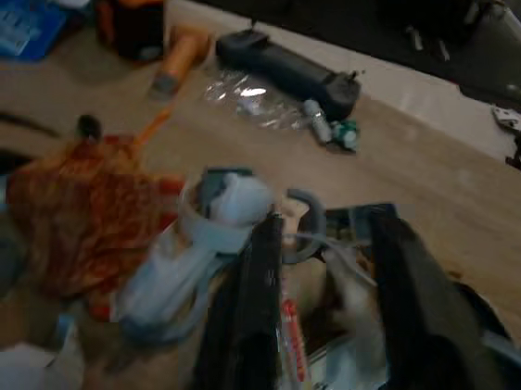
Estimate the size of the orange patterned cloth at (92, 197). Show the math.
Physical size: about 12.6 cm
Endpoints: (38, 277), (133, 138)
Apparent size = sqrt((133 - 38)^2 + (277 - 138)^2) = 168 px
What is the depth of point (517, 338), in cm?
34.5
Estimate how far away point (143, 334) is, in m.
0.256
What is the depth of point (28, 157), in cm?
31.4
